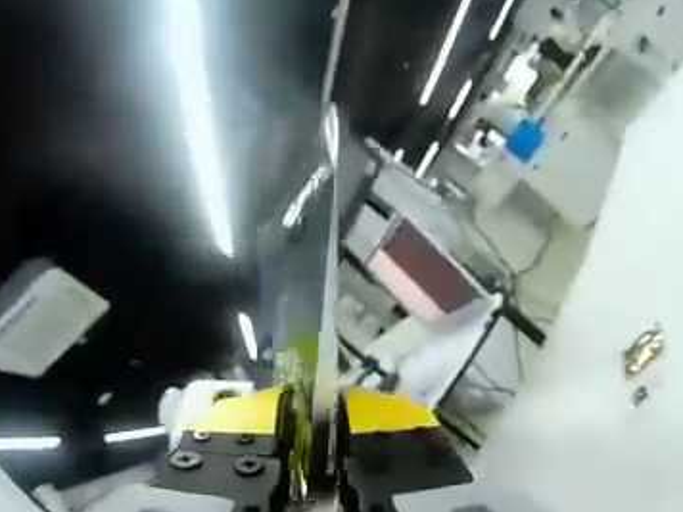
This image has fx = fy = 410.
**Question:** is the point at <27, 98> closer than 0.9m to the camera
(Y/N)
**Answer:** N

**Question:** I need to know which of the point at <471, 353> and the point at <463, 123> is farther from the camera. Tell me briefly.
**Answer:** Farther: the point at <463, 123>

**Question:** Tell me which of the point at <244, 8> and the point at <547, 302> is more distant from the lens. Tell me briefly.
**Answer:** The point at <547, 302> sits farther back.

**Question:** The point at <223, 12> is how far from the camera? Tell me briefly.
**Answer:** Around 2.19m.

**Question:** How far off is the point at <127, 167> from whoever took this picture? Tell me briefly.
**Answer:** About 2.29m.

